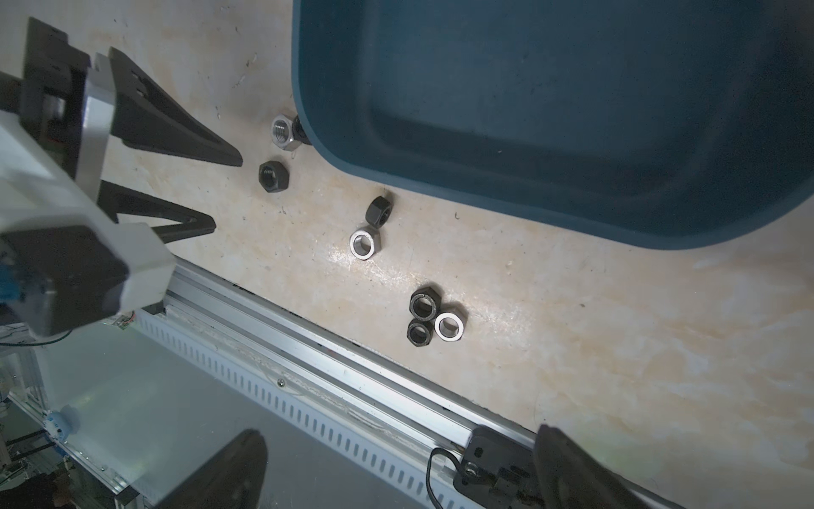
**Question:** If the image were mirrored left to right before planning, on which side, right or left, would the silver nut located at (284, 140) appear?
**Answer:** right

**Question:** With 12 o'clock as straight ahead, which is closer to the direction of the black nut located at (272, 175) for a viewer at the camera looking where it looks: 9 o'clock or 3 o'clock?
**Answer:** 9 o'clock

